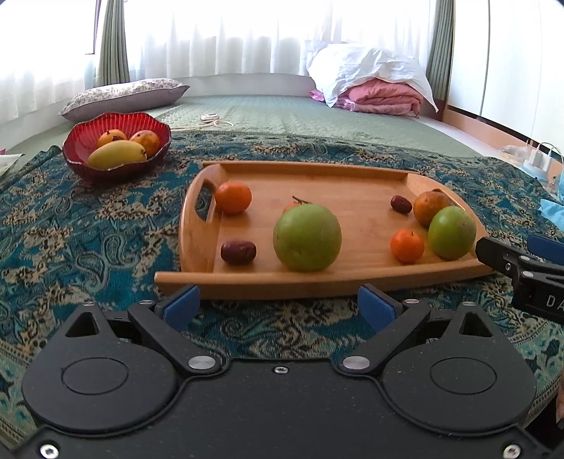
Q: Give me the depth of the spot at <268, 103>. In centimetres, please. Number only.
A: 120.9
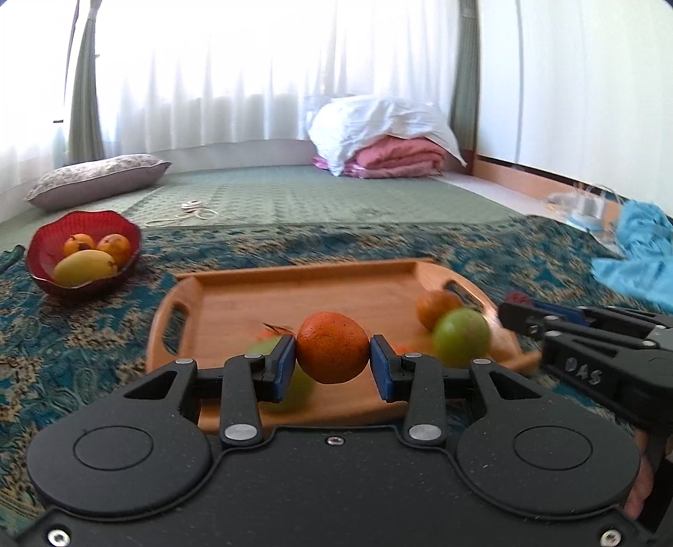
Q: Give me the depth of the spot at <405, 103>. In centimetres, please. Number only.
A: 139.3
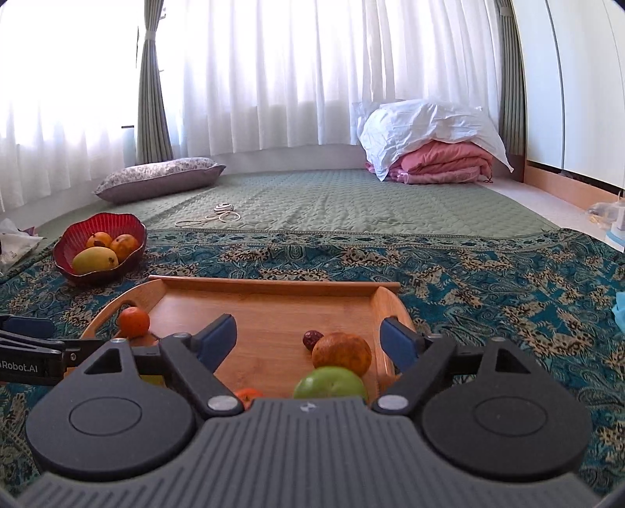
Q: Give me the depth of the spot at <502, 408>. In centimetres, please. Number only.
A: 4.7
